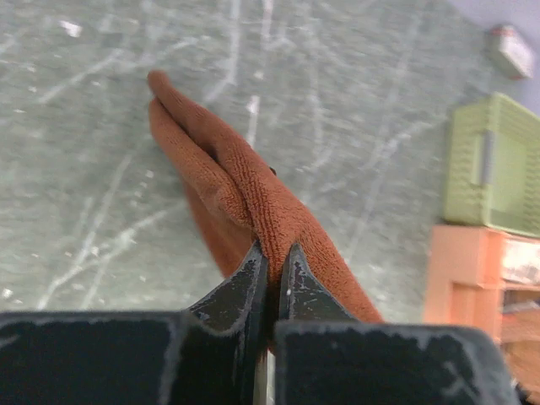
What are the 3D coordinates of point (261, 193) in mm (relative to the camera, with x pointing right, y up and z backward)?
(-3, 4, -153)

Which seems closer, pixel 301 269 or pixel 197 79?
pixel 301 269

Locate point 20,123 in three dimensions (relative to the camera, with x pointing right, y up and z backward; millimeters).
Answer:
(-196, 62, -301)

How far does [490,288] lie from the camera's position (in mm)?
502

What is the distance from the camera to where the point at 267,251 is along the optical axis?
12.6 cm

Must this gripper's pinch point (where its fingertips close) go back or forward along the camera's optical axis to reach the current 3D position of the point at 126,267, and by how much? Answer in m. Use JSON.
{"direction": "forward", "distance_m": 0.191}

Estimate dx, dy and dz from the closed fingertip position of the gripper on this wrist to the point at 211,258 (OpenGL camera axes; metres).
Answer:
(-0.065, -0.040, -0.233)

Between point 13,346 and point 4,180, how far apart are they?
1.052 ft

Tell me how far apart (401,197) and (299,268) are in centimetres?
46.7

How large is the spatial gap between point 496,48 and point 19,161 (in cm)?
74.6

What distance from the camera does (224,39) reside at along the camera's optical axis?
389 mm

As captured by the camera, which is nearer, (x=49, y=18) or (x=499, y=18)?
(x=49, y=18)

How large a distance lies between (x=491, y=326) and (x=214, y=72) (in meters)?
0.517

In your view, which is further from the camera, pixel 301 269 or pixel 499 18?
pixel 499 18

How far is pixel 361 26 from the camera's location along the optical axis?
19.31 inches

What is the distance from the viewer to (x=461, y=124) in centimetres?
57.3

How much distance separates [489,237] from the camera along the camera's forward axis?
508 mm

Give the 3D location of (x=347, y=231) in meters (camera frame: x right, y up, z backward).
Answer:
(0.103, -0.039, -0.478)

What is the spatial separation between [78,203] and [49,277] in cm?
6.4

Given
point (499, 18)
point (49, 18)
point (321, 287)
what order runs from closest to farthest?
point (321, 287), point (49, 18), point (499, 18)

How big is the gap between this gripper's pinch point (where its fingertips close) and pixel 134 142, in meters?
0.244

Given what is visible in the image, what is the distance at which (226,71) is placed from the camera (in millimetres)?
390

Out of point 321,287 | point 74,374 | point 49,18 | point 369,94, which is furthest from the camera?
point 369,94

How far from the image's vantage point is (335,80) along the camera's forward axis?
467mm

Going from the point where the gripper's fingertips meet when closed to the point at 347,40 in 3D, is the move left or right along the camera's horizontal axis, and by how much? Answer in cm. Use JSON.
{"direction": "right", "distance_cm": 9.8}

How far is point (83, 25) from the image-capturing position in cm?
32.2

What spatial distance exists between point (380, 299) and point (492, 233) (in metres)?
0.191
